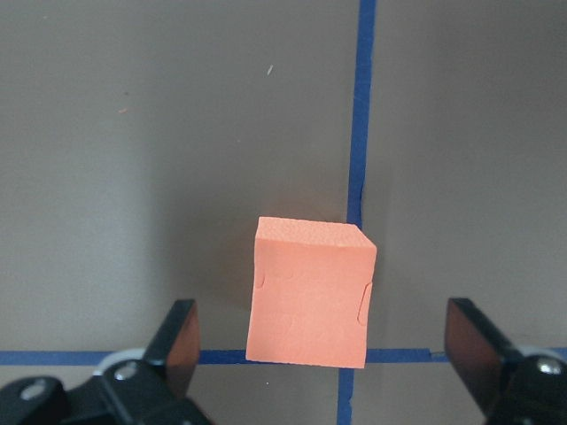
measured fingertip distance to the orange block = 4 centimeters
